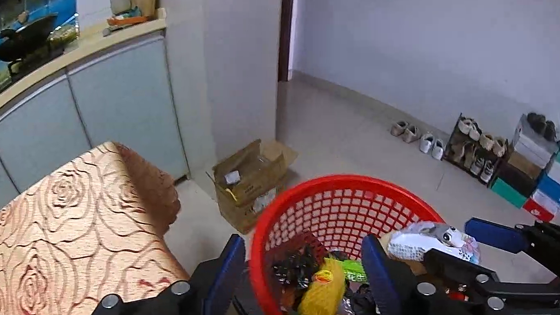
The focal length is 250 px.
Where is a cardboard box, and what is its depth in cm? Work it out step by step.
Location: (261, 165)
Edges: (220, 212), (277, 141)
Span in pixels = sqrt((277 - 220)^2 + (212 - 141)^2) = 91 px
Physical span ≈ 37.9 cm
Depth = focal length * physical span / span in pixels = 250 * 37.9 / 91 = 104.1 cm
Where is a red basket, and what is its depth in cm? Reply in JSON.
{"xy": [329, 211], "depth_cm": 29.9}
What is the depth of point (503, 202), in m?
1.230
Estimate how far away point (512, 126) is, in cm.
120.1
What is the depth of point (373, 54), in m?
1.661
